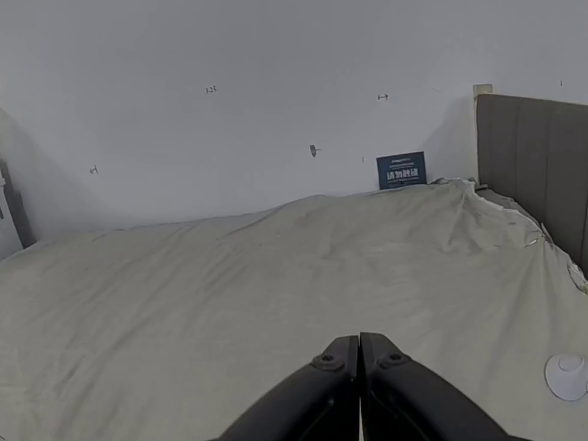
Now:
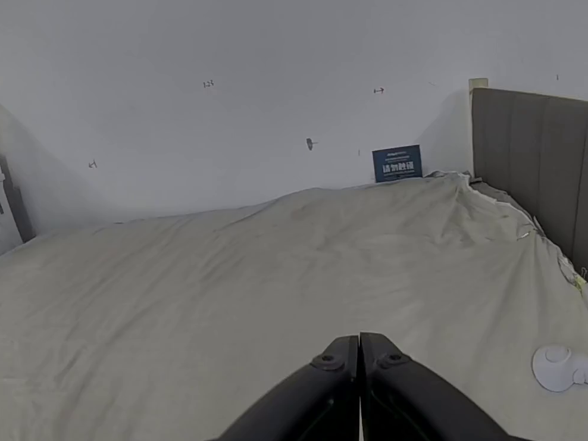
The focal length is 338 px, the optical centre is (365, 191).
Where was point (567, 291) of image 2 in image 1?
[577, 299]
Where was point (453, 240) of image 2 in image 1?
[460, 247]
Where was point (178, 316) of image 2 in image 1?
[181, 326]
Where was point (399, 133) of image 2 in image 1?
[403, 139]
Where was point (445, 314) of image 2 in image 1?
[455, 323]
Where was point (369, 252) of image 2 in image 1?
[376, 260]
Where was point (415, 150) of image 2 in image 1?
[420, 156]
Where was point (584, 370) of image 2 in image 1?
out of view
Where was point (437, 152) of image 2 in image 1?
[442, 158]
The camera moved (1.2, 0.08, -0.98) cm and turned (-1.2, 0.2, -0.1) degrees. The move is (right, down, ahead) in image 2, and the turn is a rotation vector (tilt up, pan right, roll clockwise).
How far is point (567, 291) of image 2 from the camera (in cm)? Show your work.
In image 1: (577, 299)
Lens distortion: too large to triangulate
Depth by eye ≈ 48.7 cm
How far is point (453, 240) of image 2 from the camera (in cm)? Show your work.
In image 1: (460, 247)
Lens distortion: small
With the camera's turn undone = (460, 247) rotated by (1.2, -0.2, 0.1) degrees = (458, 240)
Shift in x = 458 - 453 = 5 px, too small to triangulate
Depth by eye ≈ 73.2 cm
